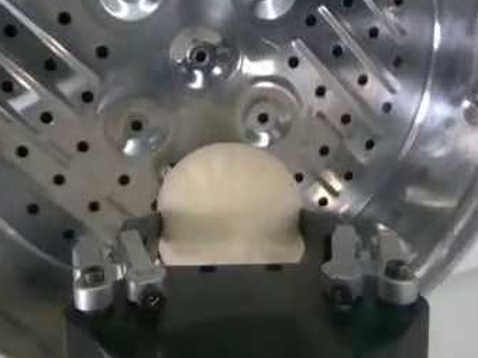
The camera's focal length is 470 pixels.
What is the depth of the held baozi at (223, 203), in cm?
24.2
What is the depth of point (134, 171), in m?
0.258
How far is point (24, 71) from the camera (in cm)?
23.5
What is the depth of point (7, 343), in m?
0.194
